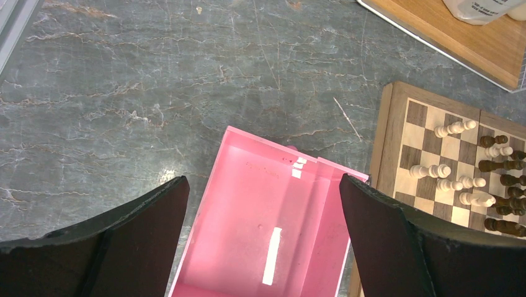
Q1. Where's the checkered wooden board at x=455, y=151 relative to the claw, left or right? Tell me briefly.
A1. Looks like right.

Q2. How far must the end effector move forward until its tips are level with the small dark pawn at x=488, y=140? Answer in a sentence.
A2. I'd say 6.4 inches.

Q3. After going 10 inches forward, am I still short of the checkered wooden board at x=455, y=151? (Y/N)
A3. N.

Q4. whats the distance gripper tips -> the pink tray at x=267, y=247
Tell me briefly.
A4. 7.2 inches away.

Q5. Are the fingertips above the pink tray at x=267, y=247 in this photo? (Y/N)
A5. Y.

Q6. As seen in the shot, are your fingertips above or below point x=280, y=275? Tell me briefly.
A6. In the shot, the fingertips are above point x=280, y=275.

